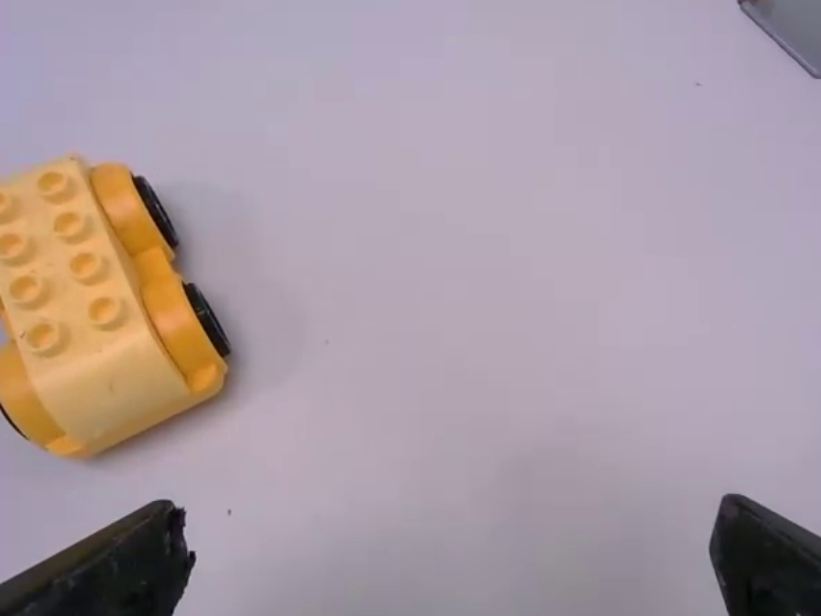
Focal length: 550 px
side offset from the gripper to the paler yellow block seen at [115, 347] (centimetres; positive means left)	9.1
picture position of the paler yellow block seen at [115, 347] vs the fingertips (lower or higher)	higher
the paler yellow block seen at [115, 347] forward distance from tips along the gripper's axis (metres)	0.060
